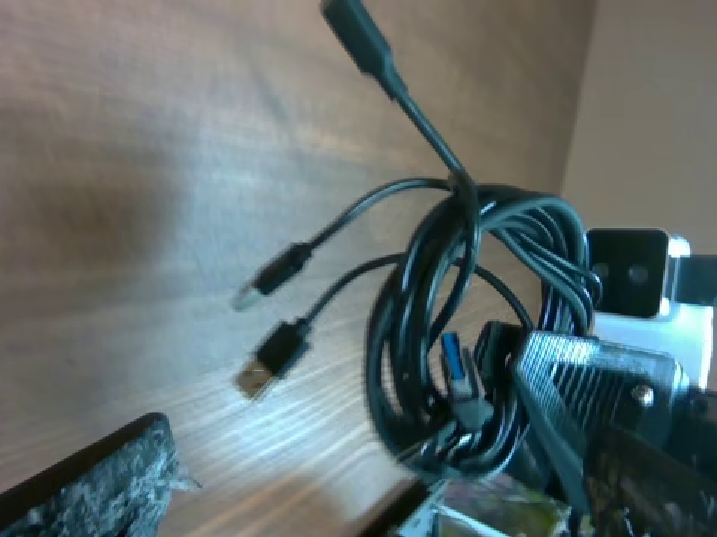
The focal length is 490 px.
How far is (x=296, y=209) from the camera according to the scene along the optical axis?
11.74 inches

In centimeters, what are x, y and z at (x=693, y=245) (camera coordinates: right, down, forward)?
(52.1, -3.6, 71.8)

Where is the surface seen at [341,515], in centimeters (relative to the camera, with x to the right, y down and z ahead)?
(-1.5, 21.6, 42.1)

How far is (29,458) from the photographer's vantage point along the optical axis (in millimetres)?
201

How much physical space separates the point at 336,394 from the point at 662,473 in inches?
12.63

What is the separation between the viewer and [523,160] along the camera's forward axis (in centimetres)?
62.1

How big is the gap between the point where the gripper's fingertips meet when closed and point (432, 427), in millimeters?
60

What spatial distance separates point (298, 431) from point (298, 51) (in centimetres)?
24.8

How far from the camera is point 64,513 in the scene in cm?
6.6

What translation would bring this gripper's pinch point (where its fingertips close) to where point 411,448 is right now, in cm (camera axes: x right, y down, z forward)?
(1.2, 2.2, 5.5)

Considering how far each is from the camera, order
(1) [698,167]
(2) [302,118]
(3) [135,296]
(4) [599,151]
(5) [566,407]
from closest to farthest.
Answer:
(5) [566,407]
(3) [135,296]
(2) [302,118]
(1) [698,167]
(4) [599,151]

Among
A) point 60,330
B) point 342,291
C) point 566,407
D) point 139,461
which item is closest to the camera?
point 139,461

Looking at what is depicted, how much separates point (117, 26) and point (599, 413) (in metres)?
0.232

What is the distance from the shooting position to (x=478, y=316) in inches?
23.75

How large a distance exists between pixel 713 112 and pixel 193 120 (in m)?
0.783

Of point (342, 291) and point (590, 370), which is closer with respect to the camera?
point (590, 370)

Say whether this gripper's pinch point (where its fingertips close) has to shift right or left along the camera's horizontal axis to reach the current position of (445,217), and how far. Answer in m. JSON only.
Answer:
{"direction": "right", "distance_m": 0.022}

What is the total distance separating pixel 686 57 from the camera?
2.314ft

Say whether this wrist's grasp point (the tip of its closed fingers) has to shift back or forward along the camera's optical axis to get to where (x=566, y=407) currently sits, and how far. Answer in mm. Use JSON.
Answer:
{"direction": "forward", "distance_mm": 62}

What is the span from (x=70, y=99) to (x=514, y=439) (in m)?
0.203

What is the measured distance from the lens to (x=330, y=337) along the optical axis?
1.160ft

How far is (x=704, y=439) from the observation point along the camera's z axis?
171mm

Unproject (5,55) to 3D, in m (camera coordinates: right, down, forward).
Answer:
(-0.118, -0.071, 0.168)

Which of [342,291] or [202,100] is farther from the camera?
[342,291]

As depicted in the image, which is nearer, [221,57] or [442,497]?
[221,57]

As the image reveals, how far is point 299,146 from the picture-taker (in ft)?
0.945

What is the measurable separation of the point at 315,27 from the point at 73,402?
228 mm
